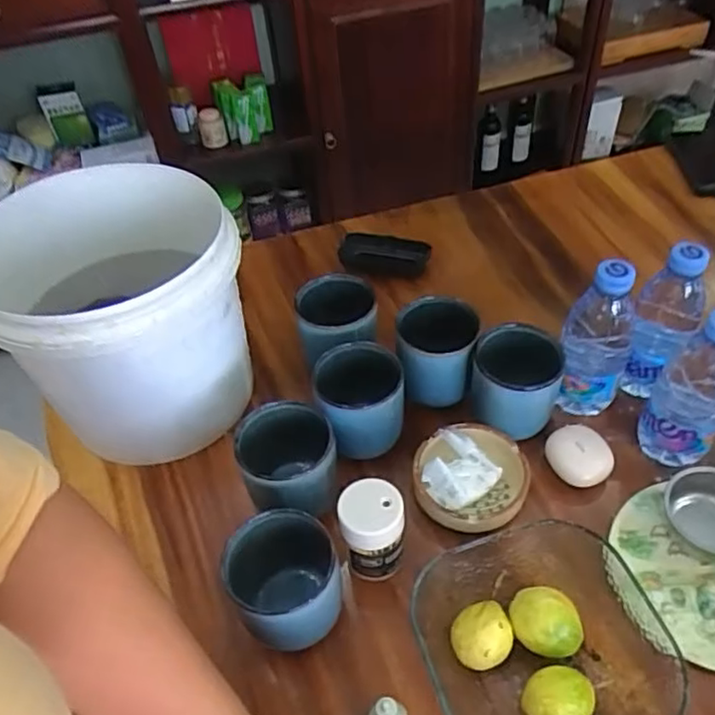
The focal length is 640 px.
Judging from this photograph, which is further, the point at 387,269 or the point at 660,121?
the point at 660,121

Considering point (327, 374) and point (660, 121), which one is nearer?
point (327, 374)

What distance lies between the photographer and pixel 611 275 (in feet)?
1.768

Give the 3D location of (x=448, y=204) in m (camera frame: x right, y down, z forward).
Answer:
(0.130, -0.217, 0.924)

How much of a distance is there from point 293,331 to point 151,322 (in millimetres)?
311

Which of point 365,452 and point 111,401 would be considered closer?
point 111,401

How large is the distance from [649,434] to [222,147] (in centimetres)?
148.4

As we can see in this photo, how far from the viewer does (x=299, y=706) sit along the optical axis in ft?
1.544

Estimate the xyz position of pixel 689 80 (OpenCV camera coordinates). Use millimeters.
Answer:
(1026, -852, 1982)

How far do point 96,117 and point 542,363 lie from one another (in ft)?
4.965

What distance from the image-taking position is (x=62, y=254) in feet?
2.145

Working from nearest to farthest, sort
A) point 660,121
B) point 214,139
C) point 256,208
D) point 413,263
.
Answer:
point 413,263
point 214,139
point 256,208
point 660,121

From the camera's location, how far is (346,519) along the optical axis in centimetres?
47.6

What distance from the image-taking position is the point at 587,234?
903 mm

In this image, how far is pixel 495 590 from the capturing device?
1.607 feet

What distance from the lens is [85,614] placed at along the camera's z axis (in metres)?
0.328

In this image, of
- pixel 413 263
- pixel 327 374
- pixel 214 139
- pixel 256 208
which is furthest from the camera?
pixel 256 208

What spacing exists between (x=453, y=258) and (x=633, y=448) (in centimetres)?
34.9

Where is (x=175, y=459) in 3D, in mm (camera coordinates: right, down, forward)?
(-177, 100, 631)

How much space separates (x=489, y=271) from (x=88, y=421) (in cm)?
49.7

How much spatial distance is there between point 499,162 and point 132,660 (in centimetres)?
206.1

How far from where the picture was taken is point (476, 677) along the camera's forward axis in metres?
0.457

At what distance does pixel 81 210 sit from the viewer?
63.5 centimetres
